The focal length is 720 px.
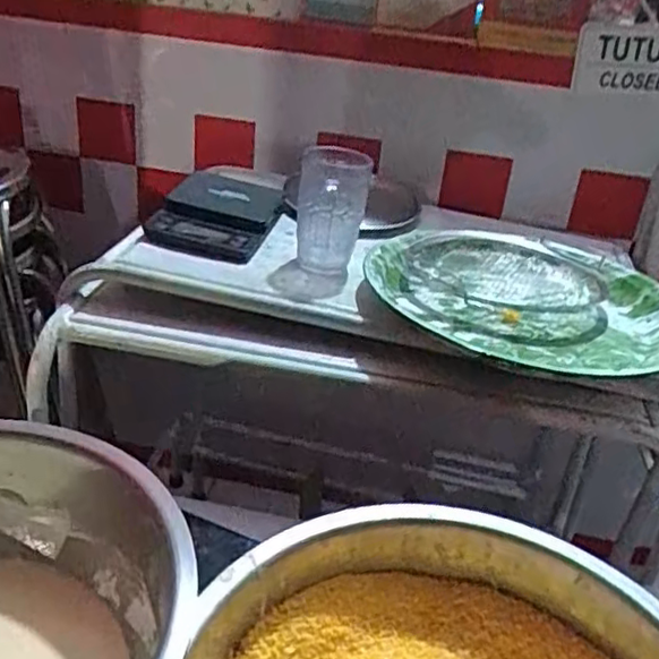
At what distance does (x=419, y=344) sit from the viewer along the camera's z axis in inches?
27.04

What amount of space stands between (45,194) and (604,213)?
37.03 inches

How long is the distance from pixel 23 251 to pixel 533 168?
753mm

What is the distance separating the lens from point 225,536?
68.5 cm

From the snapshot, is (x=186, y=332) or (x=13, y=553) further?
(x=186, y=332)

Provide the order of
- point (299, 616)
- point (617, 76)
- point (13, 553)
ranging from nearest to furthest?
1. point (299, 616)
2. point (13, 553)
3. point (617, 76)

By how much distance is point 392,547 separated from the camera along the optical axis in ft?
1.84

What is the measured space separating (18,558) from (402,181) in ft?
2.40

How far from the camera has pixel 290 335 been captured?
28.72 inches

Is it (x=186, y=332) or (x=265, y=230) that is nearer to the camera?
(x=186, y=332)

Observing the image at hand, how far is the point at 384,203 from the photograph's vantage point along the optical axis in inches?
43.04

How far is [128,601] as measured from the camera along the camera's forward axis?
580 mm

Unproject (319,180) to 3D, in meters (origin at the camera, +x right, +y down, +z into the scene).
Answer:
(-0.010, -0.162, 0.774)

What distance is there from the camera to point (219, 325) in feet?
2.41

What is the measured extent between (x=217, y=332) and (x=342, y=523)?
0.861ft

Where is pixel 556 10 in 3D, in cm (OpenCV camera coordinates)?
(31.2, -43.8, 97.2)

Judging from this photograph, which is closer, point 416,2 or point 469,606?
point 469,606

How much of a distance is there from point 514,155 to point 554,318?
0.41m

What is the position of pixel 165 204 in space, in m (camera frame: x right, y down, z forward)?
(-0.197, -0.151, 0.857)

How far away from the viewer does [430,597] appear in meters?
0.56

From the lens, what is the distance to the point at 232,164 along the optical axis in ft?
3.63

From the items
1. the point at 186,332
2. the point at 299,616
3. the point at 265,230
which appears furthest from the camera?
the point at 265,230

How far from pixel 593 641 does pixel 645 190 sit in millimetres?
719
